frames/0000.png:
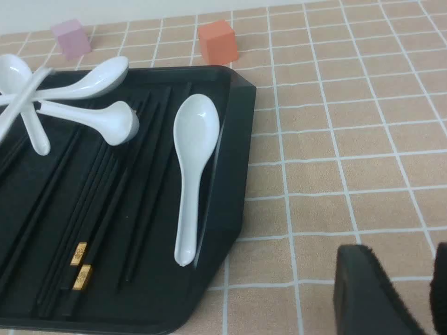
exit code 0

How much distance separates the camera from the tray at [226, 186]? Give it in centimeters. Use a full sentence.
Looking through the camera, the tray at [226, 186] is about 32.8 centimeters away.
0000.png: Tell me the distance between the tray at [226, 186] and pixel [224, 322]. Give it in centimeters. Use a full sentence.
Pixel [224, 322] lies at a distance from the tray at [226, 186] of about 10.1 centimeters.
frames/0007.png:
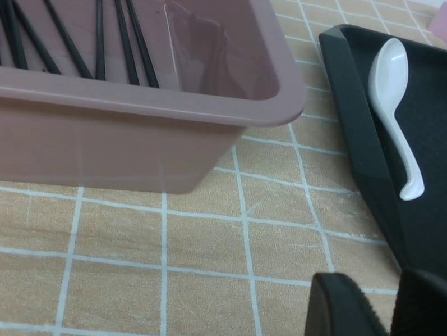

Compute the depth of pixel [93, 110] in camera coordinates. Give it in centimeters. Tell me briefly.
The distance from the camera to pixel [93, 110] is 21.5 centimeters.
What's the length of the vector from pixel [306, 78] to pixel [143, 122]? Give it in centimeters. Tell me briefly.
From pixel [306, 78] to pixel [143, 122] it is 24.0 centimeters.
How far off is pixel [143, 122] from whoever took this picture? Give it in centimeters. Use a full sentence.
The distance between the camera and pixel [143, 122] comes out to 22.6 centimeters.
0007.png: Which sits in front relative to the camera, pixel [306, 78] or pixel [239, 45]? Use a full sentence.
Of pixel [239, 45] and pixel [306, 78], the one nearer the lens is pixel [239, 45].
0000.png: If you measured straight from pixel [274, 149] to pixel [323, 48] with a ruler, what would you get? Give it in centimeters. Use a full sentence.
A string stretched from pixel [274, 149] to pixel [323, 48] would measure 18.4 centimeters.
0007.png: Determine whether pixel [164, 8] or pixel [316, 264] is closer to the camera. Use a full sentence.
Comparing how far pixel [164, 8] and pixel [316, 264] are from the camera, the nearer is pixel [316, 264].
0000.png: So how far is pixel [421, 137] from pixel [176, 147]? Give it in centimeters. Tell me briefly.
Pixel [421, 137] and pixel [176, 147] are 22.1 centimeters apart.
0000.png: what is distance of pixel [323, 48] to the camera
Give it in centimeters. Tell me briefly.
The camera sees pixel [323, 48] at a depth of 50.7 centimeters.
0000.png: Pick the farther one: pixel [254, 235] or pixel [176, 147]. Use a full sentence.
Comparing how far pixel [254, 235] and pixel [176, 147] are from the camera, the farther is pixel [176, 147].
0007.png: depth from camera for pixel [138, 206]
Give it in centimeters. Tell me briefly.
The z-distance from the camera to pixel [138, 206] is 28.2 centimeters.
